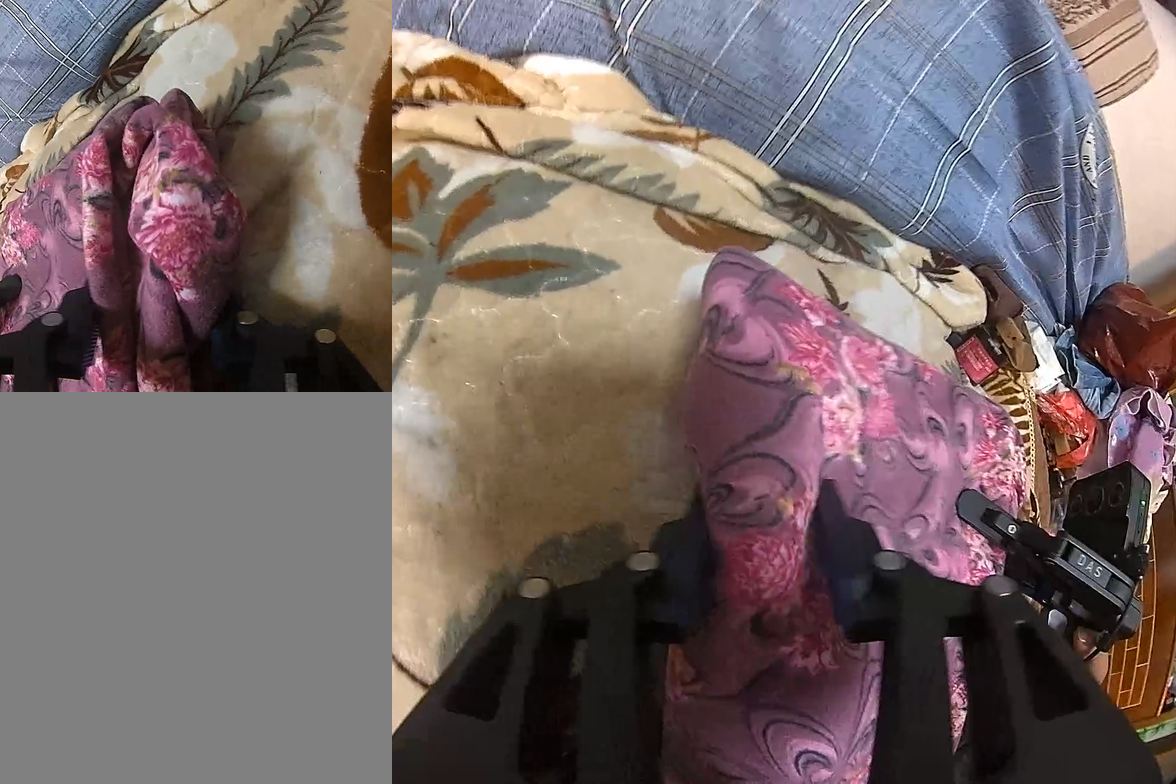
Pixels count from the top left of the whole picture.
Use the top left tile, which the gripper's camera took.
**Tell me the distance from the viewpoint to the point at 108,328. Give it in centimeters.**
The point at 108,328 sits about 8.3 centimeters away.

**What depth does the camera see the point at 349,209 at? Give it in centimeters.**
Looks like 9.1 centimeters.

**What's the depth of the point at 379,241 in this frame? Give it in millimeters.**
Somewhere near 78 millimeters.

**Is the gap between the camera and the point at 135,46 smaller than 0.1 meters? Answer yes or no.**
no

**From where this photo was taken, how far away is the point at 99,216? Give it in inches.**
About 3.6 inches from the camera.

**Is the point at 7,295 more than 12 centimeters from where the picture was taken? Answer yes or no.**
yes

